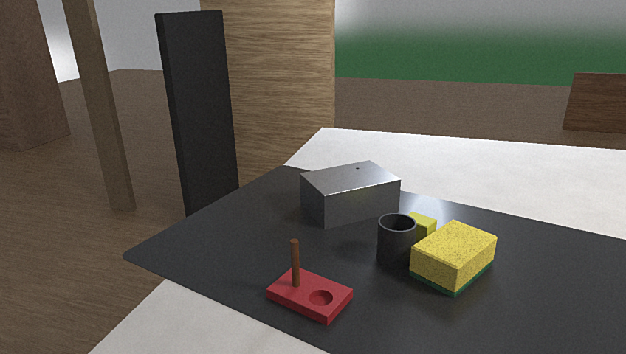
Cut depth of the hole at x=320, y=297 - 0.8 cm
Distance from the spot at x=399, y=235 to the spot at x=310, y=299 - 11.8 cm
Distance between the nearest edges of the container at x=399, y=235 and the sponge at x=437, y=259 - 0.7 cm
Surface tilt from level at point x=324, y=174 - 0°
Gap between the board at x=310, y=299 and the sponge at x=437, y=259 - 7.4 cm
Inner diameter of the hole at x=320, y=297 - 2.4 cm
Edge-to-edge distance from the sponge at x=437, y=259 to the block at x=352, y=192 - 10.2 cm
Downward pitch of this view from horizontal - 23°
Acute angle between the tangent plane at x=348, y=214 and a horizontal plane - 90°
